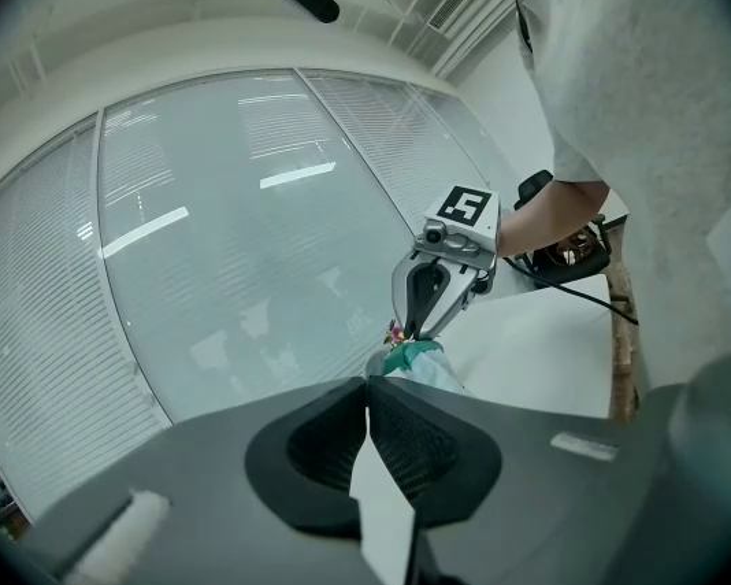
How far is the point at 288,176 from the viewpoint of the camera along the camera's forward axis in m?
0.682

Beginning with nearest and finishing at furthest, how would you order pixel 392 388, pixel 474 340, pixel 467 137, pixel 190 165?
1. pixel 392 388
2. pixel 474 340
3. pixel 190 165
4. pixel 467 137

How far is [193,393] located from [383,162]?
3.883 ft

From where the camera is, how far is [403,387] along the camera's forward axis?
0.091m

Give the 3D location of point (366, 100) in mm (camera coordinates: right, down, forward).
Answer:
(-4, -1202, 986)

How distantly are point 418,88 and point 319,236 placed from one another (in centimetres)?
193.1

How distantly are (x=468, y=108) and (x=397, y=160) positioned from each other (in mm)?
2068

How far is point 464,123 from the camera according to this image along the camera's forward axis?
5.115 ft

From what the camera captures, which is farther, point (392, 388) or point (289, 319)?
point (289, 319)

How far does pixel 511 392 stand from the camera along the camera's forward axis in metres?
0.264

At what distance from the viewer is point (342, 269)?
27.99 inches

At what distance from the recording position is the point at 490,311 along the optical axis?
52.8 centimetres

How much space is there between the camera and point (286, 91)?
74.8 cm

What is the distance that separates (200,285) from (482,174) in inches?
75.94

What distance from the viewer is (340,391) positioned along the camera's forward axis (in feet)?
0.298

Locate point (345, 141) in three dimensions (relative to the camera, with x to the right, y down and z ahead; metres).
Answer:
(-0.100, -0.714, 0.832)

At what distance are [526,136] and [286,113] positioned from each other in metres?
2.504

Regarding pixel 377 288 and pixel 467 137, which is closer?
pixel 377 288

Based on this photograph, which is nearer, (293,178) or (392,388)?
(392,388)

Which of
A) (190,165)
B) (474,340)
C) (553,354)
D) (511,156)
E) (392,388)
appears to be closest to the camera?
(392,388)

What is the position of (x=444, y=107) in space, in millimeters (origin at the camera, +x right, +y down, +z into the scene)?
(760, -1779, 1467)

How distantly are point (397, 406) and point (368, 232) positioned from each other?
2.495 ft

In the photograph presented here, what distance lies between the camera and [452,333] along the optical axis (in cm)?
55.4
